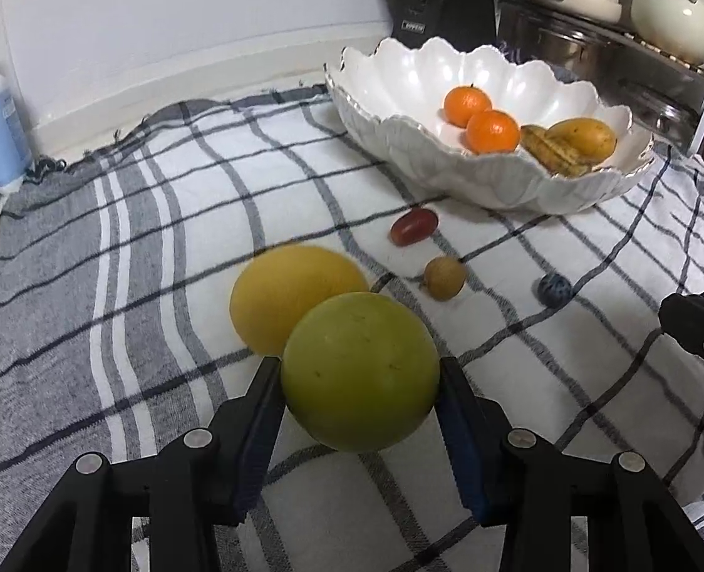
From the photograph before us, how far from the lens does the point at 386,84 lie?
34.9 centimetres

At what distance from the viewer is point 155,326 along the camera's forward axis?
0.628ft

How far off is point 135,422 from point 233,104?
353mm

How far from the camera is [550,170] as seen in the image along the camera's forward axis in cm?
28.7

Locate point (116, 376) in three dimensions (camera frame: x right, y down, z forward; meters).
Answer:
(-0.122, 0.048, 0.169)

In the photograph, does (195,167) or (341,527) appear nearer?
(341,527)

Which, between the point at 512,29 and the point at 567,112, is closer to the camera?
the point at 567,112

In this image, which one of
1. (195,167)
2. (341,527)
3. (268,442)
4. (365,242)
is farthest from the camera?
(195,167)

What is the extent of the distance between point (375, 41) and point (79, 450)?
0.594 meters

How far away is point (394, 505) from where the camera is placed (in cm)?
13.6

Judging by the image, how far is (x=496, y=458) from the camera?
73 mm

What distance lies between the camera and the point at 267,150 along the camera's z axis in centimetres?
31.7

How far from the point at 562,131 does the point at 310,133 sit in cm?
23.4

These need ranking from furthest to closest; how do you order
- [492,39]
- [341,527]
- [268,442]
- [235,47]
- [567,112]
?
1. [492,39]
2. [235,47]
3. [567,112]
4. [341,527]
5. [268,442]

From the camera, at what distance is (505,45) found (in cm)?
49.0

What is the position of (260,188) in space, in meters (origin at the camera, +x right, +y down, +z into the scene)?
(-0.069, -0.073, 0.278)

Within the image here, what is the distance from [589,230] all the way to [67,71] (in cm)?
55.4

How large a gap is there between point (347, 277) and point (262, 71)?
0.412m

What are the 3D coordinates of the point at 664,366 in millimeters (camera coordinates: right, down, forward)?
(186, 51, 170)

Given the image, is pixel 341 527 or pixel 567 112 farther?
pixel 567 112

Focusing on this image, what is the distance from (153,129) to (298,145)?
0.163 m

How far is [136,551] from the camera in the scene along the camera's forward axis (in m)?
0.113

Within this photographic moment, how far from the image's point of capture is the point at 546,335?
0.190 m
